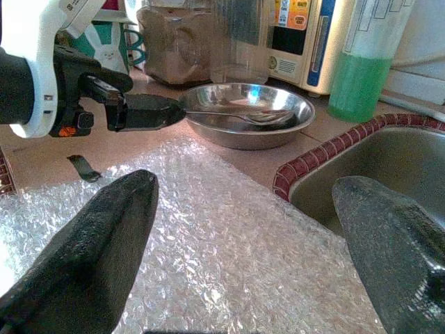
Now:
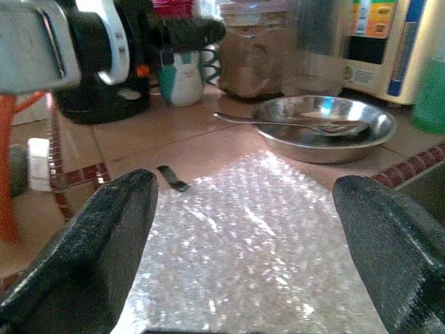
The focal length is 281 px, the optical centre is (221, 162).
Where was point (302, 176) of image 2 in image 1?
[223, 162]
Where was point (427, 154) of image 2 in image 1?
[339, 140]
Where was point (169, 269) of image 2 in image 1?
hidden
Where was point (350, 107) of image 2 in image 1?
[275, 95]
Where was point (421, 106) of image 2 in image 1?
[335, 95]
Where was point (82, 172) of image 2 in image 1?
out of view
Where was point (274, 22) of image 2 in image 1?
[200, 6]
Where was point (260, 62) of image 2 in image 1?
[187, 47]
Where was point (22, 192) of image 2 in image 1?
out of view
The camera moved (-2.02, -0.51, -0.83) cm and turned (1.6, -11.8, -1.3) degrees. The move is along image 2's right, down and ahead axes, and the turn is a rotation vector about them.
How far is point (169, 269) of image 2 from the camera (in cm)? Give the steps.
In image 1: hidden, so can't triangulate
Depth by eye ~ 17.3 cm
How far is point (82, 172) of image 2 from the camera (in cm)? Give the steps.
In image 1: out of view, so can't triangulate
Depth by eye ~ 31.2 cm
